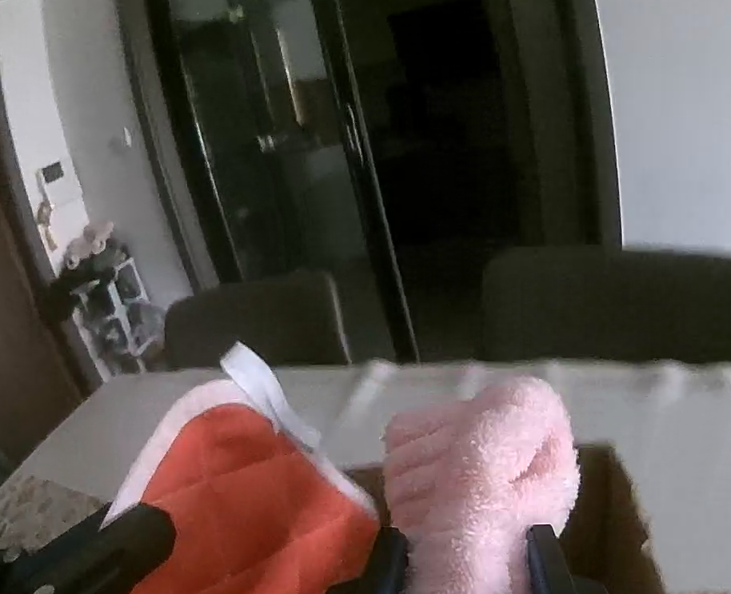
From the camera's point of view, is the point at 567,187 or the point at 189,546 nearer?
the point at 189,546

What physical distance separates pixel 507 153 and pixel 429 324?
667 millimetres

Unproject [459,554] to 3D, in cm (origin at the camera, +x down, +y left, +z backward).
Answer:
(4.9, -1.7, -8.4)

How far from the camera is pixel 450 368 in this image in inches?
23.29

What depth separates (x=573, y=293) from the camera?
54.7 cm

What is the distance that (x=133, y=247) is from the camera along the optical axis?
6.584 ft

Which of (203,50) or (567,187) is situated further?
(203,50)

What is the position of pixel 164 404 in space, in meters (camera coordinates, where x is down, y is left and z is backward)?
(0.155, 0.332, -0.744)

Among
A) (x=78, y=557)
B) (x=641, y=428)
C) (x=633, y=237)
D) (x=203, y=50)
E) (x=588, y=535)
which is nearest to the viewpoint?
(x=78, y=557)

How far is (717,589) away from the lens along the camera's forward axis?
0.728 ft

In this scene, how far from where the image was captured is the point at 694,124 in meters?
0.99

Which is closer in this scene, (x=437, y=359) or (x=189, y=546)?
(x=189, y=546)

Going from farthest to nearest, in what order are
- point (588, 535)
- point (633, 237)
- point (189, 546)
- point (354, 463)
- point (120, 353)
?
1. point (120, 353)
2. point (633, 237)
3. point (354, 463)
4. point (588, 535)
5. point (189, 546)

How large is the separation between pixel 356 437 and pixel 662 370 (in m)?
0.34

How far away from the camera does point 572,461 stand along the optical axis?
0.11 meters

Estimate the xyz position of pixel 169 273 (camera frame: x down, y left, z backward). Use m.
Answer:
(-0.131, 0.827, -1.981)

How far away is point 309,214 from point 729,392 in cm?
152.2

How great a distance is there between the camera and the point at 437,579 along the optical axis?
8.4cm

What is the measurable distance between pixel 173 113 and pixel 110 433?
1.45 m

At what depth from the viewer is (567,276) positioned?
0.55m

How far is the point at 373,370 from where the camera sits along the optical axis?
63.8cm

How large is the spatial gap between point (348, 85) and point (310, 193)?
408 millimetres

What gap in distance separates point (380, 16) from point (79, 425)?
136.4cm
